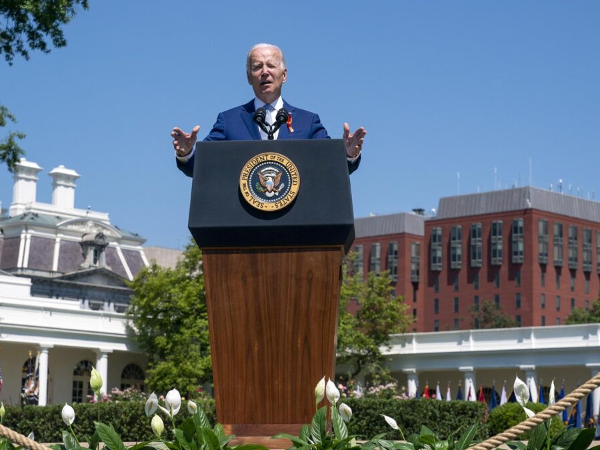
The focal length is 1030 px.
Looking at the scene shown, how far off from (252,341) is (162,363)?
37403mm

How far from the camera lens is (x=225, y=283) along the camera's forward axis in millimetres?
6113

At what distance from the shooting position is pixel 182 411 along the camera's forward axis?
18.5m

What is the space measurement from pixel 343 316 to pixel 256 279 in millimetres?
39186

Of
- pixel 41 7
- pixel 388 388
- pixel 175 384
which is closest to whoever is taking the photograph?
pixel 41 7

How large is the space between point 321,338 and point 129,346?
43.2 metres

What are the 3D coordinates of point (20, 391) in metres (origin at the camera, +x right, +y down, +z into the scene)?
(-12.69, 7.56, 46.62)

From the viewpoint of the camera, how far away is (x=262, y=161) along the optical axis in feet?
20.0

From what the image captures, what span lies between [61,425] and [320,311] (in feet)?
46.2

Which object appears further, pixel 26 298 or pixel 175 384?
pixel 26 298

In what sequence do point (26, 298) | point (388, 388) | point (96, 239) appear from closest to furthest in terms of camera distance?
1. point (388, 388)
2. point (26, 298)
3. point (96, 239)

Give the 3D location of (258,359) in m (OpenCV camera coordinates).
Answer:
(-0.25, 0.80, 6.11)

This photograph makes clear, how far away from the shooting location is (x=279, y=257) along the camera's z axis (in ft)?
20.0

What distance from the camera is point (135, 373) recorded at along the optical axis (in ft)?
168

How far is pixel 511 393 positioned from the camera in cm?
3814

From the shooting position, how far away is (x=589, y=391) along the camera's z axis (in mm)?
4622

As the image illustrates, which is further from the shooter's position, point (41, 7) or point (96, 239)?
point (96, 239)

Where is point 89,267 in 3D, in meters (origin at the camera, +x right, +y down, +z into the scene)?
(-14.12, 2.81, 68.84)

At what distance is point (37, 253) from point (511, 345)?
1394 inches

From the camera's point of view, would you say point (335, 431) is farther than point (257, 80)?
No

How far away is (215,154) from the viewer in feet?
20.3

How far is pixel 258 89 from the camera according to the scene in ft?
22.4

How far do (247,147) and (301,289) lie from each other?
0.90 meters
